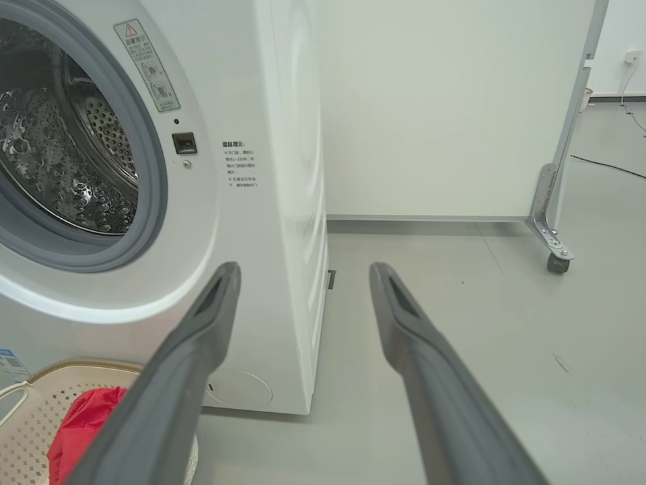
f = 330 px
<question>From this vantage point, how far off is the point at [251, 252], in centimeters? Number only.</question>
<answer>34.4</answer>
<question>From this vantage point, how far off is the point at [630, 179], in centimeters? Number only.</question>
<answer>130.4</answer>
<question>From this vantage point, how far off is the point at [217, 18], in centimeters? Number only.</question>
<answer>24.4</answer>
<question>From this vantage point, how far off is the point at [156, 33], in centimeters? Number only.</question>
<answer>26.3</answer>
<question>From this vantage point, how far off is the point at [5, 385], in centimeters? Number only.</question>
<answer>56.7</answer>
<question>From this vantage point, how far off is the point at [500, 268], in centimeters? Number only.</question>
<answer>86.4</answer>
